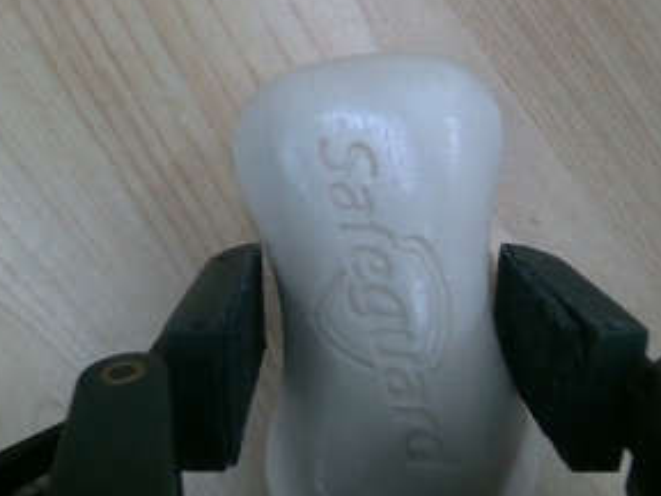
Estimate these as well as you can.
[request] From where the camera is, is point (x=437, y=306) the more distant one compared to point (x=35, y=343)? Return a boolean.
[reply] False
[request] Could you tell me how far apart point (x=58, y=492) and point (x=551, y=143) really are?
[reply] It's about 110 millimetres.
[request] Along the viewing direction, how far away is point (x=276, y=331)?
[reply] That's 99 millimetres.
[request] Point (x=551, y=143) — depth?
[reply] About 112 millimetres from the camera.
[request] depth of point (x=58, y=492)
[reply] Around 48 millimetres.
[request] Quick sanity check: point (x=72, y=318) more than 300 millimetres out from the camera? Return a boolean.
[reply] False
[request] How much distance separates the camera from point (x=246, y=8)?
[reply] That's 117 millimetres.
